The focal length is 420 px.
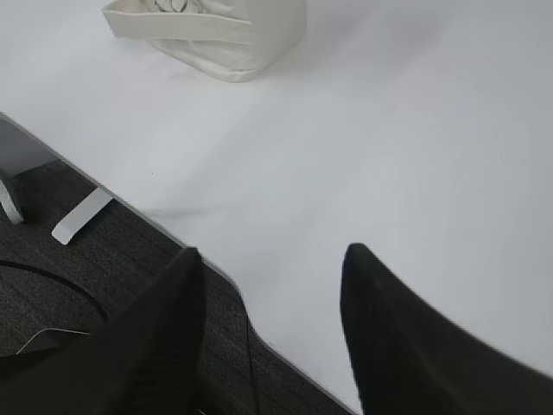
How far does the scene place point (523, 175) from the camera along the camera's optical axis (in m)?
0.344

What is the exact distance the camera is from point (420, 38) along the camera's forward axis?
448mm

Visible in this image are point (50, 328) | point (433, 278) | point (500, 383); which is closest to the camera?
point (500, 383)

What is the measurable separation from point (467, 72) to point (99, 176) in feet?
1.188

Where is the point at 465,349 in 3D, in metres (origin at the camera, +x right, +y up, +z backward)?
(0.031, -0.026, -0.071)

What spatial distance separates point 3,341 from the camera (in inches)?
42.45

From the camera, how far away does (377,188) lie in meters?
0.347

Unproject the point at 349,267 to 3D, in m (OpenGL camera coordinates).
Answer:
(0.018, -0.019, -0.107)

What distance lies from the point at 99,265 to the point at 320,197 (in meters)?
1.010

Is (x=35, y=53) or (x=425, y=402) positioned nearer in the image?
(x=425, y=402)

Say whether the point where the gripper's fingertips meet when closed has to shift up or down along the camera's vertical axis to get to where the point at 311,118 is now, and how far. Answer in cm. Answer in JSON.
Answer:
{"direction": "up", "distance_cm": 9.4}

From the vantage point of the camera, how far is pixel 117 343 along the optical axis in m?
0.074

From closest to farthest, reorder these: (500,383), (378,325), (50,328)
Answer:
(500,383), (378,325), (50,328)

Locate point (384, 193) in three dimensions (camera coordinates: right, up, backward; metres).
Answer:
(0.086, -0.001, -0.344)

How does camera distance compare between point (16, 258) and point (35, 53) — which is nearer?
point (35, 53)

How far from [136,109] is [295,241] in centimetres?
22.9

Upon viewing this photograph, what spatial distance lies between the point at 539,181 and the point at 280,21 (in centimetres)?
26.7

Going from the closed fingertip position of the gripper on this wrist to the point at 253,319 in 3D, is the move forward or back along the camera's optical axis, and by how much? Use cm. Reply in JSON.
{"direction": "forward", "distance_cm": 17.6}

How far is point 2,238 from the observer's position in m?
1.260

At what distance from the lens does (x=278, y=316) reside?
0.296m

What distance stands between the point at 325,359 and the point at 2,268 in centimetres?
122.4

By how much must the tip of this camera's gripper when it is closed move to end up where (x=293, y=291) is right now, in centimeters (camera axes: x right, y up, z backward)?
(1.2, -4.6, -18.3)

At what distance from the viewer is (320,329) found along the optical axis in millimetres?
288

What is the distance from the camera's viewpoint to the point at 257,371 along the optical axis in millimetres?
979

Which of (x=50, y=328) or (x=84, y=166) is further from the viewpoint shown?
(x=50, y=328)

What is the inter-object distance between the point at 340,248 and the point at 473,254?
0.313 feet

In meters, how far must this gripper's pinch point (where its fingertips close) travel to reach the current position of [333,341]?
0.182
